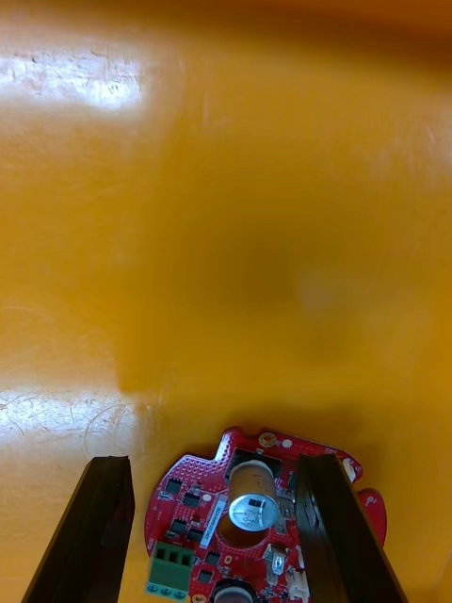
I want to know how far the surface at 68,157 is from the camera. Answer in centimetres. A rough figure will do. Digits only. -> 10
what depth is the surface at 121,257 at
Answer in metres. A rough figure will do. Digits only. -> 0.11
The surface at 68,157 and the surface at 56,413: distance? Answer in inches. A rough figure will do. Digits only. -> 3
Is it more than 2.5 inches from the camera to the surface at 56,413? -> yes
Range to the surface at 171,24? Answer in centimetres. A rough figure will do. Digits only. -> 9
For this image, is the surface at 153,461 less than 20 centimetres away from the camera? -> yes
